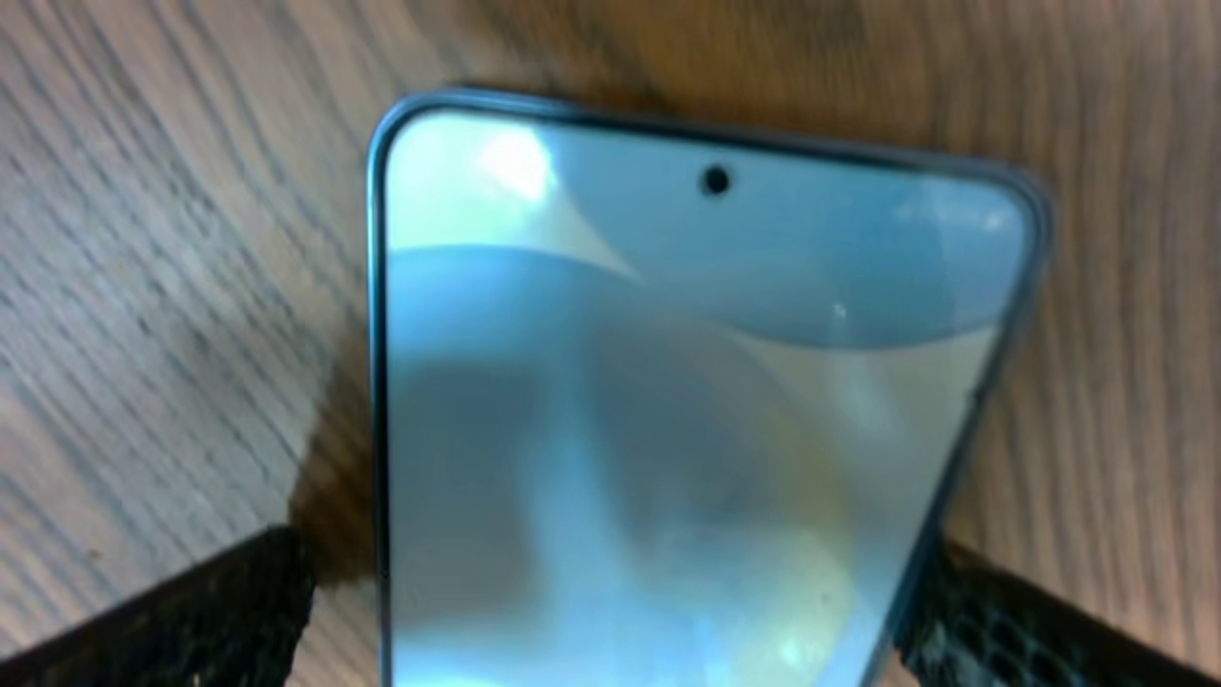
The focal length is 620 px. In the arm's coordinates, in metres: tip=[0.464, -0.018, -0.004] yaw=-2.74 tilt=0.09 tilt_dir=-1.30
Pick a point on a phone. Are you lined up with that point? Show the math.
Phone: at (693, 308)
Where the gripper would land: (606, 563)
Error right in the image ≈ 0.011 m
Error up in the image ≈ 0.043 m
Image right, in the arm's axes = (cos(yaw), sin(yaw)) = (cos(-2.74), sin(-2.74)) = (-0.920, -0.391)
Image up, in the arm's axes = (-sin(yaw), cos(yaw)) = (0.391, -0.920)
Move = error right × image right + error up × image up = 0.011 × (-0.920, -0.391) + 0.043 × (0.391, -0.920) = (0.007, -0.044) m
Goal = tip + move = (0.464, -0.018) + (0.007, -0.044) = (0.471, -0.062) m
Distance to move = √(0.007² + (-0.044)²) = 0.045 m
Lined up (within 0.02 m)? 0.045 ≥ 0.02, so no
